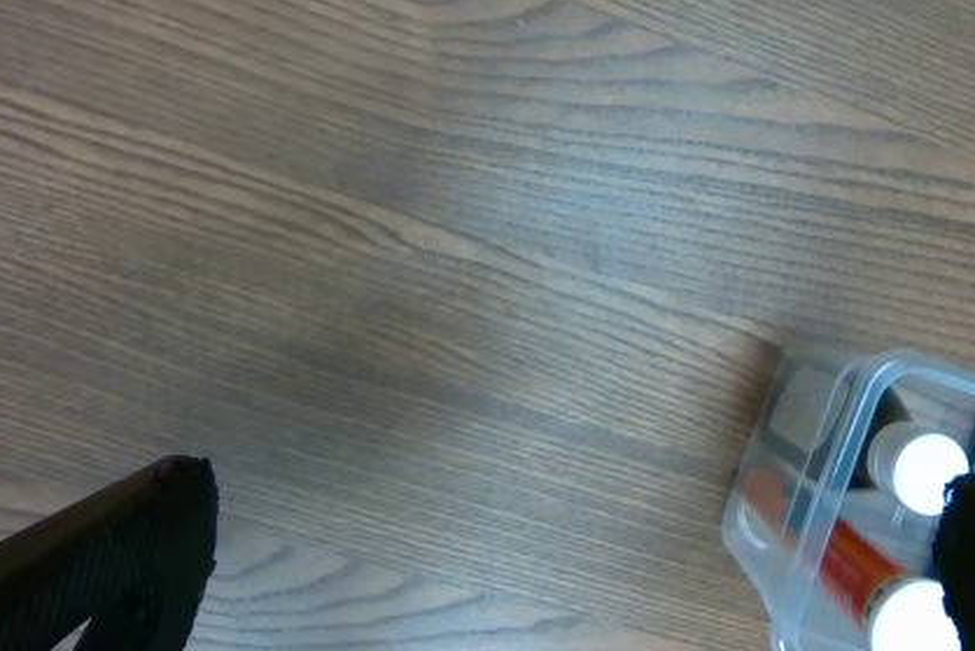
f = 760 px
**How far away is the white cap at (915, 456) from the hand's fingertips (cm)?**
22.0

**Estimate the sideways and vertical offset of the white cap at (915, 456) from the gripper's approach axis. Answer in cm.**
12.3 to the right; 11.9 down

